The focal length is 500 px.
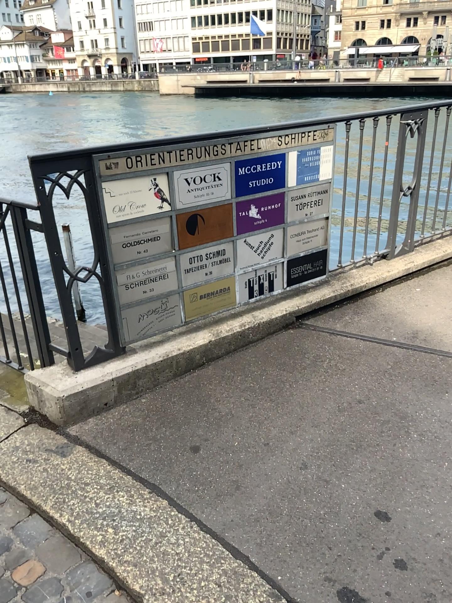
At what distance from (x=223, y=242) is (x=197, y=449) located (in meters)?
1.06

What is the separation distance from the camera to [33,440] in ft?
7.55

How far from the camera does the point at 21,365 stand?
107 inches

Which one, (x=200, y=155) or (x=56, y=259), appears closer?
(x=56, y=259)

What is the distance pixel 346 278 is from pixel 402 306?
1.28ft

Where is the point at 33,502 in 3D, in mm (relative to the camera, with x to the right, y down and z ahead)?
(-756, 813, 1980)

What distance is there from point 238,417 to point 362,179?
5.62ft

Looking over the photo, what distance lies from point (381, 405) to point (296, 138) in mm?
1426

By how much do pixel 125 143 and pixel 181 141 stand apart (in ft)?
0.90

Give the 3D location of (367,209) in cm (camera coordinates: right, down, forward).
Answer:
(92, -55, 324)

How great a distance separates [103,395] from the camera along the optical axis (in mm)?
2432

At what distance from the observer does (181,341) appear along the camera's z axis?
2666 mm

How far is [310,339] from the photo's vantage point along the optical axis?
2879 mm

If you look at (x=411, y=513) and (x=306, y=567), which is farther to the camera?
(x=411, y=513)

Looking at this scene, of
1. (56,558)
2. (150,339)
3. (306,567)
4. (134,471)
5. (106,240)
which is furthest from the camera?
(150,339)

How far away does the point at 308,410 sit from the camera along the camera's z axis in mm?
2322

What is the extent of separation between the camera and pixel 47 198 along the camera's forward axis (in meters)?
2.07

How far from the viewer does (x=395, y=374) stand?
2.50 meters

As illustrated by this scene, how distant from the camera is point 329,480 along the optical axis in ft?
6.34

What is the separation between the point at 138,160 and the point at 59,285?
0.65 metres

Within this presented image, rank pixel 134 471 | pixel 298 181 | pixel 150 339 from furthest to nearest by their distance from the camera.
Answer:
pixel 298 181 > pixel 150 339 > pixel 134 471

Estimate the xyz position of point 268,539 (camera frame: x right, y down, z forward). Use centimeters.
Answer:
(15, 83, 171)

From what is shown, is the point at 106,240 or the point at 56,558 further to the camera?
the point at 106,240
